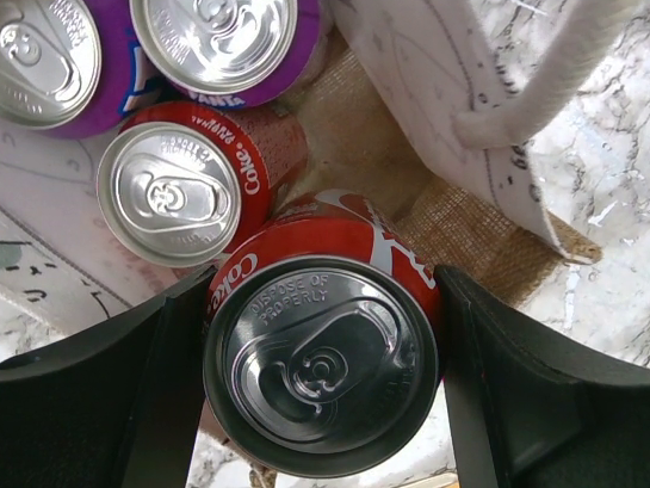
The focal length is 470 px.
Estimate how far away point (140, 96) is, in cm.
17.3
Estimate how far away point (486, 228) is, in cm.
17.7
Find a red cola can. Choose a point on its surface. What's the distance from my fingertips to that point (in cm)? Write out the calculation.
Where the fingertips would meet: pixel (328, 275), depth ≈ 14.9 cm
Red cola can: pixel (325, 313), depth ≈ 10.4 cm
Ahead = object depth − fingertip depth = 10.4 − 14.9 = -4.5 cm
Right of the fingertips ≈ 0.1 cm
Down from the fingertips ≈ 0.3 cm
Total distance = √(ahead² + right² + down²) = √((-4.5)² + 0.1² + 0.3²) = 4.5 cm
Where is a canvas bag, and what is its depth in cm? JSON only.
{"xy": [30, 187], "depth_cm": 17.2}
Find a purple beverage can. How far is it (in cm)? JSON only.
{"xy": [59, 67], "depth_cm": 15.6}
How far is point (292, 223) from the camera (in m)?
0.12
